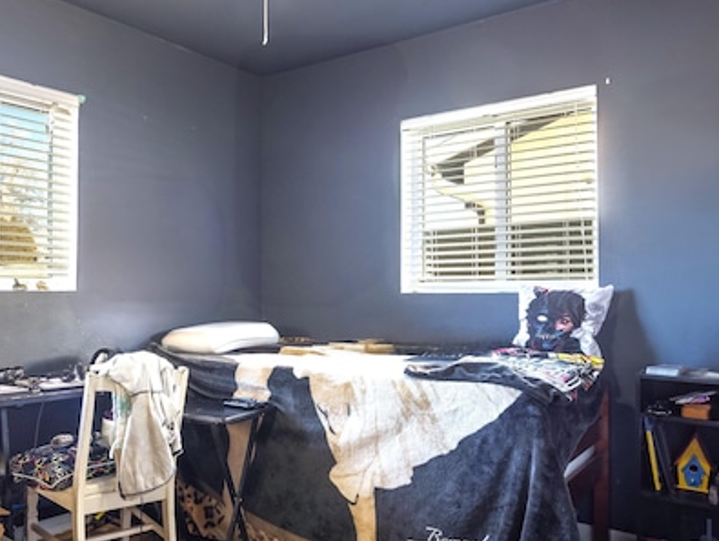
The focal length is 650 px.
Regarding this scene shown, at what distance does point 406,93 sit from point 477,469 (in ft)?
7.44

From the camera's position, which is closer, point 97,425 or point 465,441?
point 465,441

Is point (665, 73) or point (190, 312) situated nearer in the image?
point (665, 73)

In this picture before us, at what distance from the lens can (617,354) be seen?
3000 mm

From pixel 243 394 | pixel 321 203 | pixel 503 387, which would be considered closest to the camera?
pixel 503 387

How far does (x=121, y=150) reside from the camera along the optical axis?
348 centimetres

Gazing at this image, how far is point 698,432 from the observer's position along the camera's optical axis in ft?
8.90

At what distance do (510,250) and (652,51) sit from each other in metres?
1.09

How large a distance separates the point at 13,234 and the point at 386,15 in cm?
215

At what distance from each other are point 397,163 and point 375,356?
119 centimetres

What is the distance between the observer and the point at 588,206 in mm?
3194

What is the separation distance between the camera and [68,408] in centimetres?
315

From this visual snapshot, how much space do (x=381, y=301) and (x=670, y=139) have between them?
5.49 feet

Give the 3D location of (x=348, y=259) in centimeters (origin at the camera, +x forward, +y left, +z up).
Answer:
(391, 7, 6)

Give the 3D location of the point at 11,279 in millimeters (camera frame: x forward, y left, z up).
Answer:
(3057, 1657, -47)

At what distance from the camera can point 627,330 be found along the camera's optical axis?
2.99m

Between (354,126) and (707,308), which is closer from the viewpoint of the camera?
(707,308)

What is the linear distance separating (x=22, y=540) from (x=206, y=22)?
2.67 meters

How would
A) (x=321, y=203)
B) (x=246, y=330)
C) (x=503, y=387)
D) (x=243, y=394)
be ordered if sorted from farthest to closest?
(x=321, y=203), (x=246, y=330), (x=243, y=394), (x=503, y=387)

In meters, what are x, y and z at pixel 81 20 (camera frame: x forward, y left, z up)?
(3.34, 1.41, 1.25)

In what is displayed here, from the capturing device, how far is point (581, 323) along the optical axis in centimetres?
291

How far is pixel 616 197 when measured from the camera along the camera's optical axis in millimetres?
3085

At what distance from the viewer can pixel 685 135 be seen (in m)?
2.92
